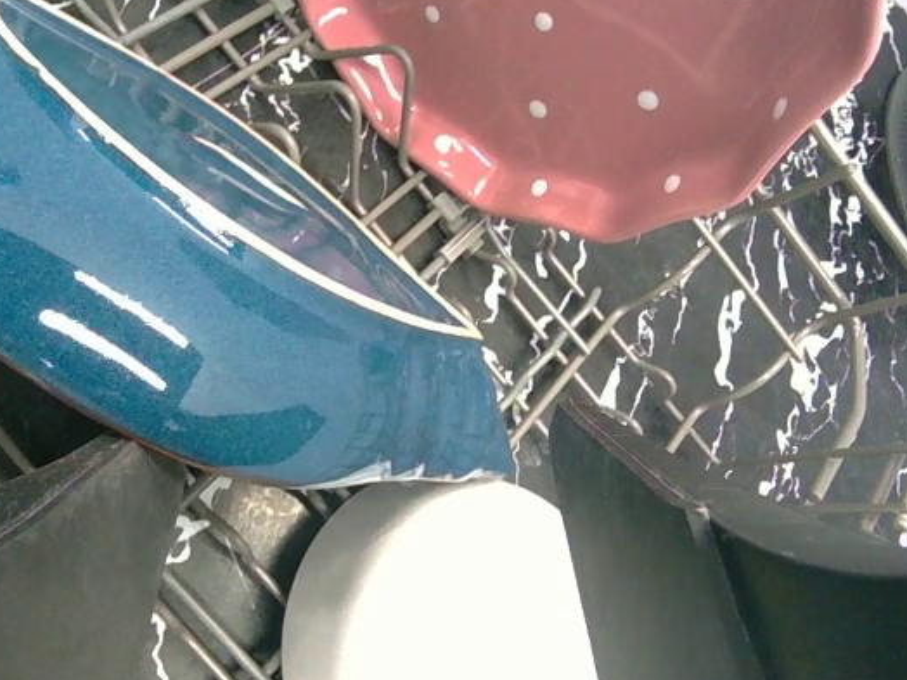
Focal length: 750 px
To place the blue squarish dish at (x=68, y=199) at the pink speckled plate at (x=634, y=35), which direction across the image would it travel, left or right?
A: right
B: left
A
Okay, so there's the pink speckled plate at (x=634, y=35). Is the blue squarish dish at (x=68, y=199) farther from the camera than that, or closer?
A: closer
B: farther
A
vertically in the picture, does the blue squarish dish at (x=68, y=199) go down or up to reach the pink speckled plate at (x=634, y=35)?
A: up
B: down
A
